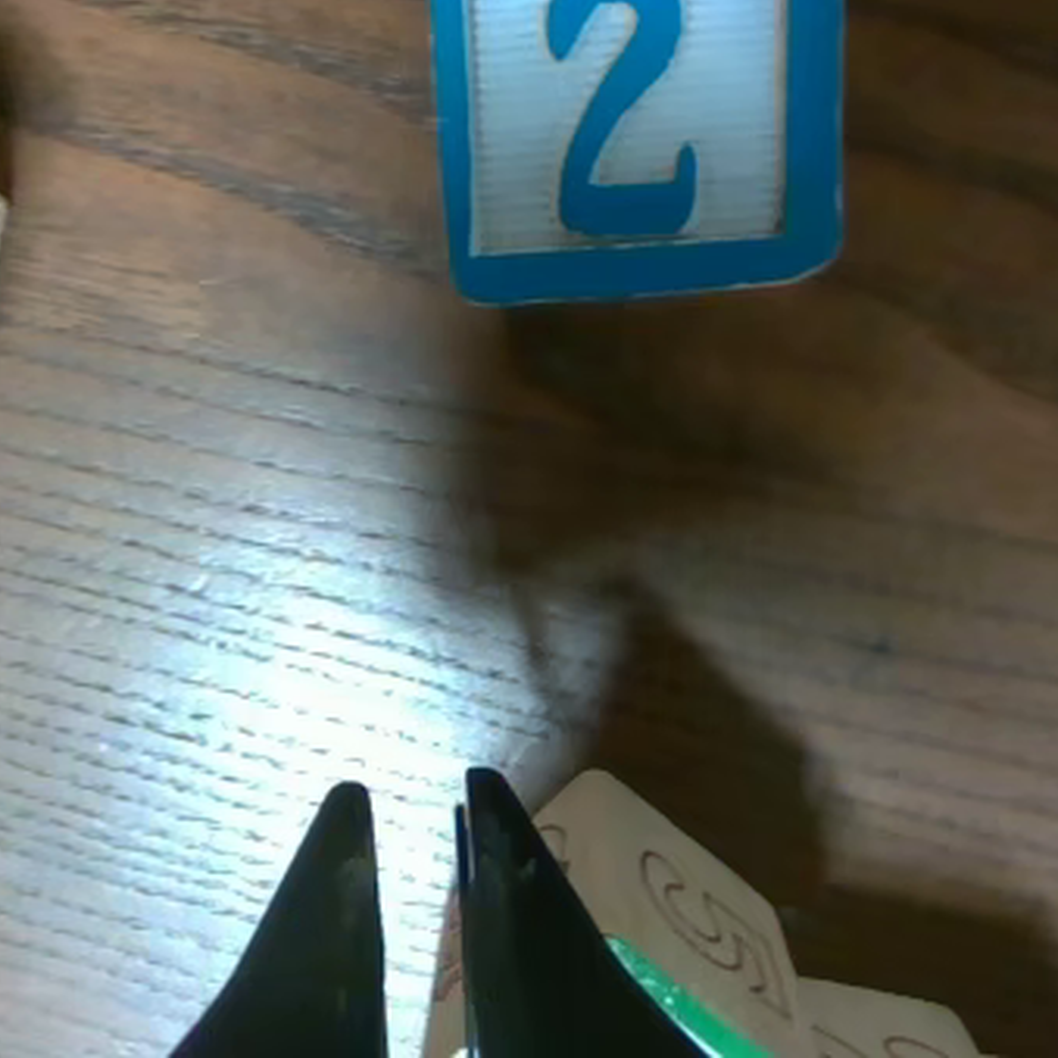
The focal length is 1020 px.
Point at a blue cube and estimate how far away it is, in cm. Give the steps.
Pixel: (638, 54)
Edges: (441, 118), (837, 118)
Size in pixels = 837 - 441 = 396 px
Real size: about 2.9 cm
Distance = focal length * real size / size in pixels = 1020 * 2.9 / 396 = 7.5 cm
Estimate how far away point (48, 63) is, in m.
0.11
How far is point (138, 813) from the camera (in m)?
0.13
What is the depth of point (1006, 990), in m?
0.12
